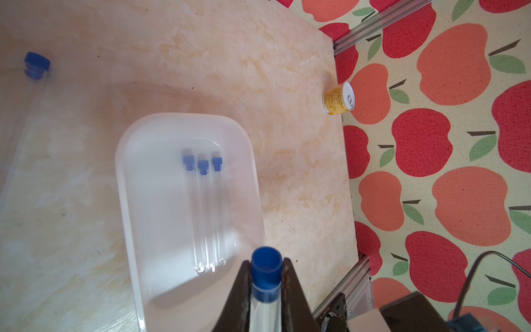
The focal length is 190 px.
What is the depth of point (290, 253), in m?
0.41
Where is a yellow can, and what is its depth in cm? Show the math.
Location: (338, 98)
Endpoints: (323, 104), (353, 94)
Size in the image = √((353 − 323)² + (104 − 94)²) = 32 px
True size ≈ 9.2 cm
Depth = focal length × true size ÷ size in the image = 190 × 9.2 ÷ 32 = 54.6 cm
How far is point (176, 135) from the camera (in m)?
0.26
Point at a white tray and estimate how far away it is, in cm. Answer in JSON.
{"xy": [179, 299], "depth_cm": 25.2}
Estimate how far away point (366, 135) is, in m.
0.66
